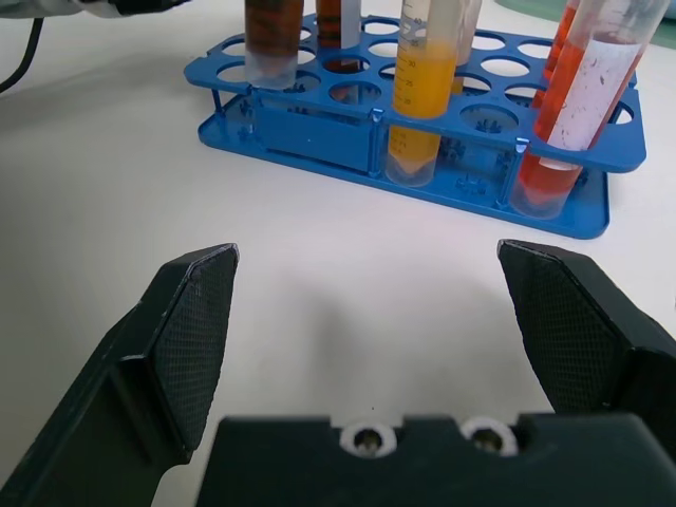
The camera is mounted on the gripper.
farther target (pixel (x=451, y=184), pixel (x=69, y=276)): Pixel (x=451, y=184)
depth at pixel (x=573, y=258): 3.1 inches
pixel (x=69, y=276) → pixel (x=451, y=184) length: 7.5 inches
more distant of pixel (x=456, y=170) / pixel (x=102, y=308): Pixel (x=456, y=170)
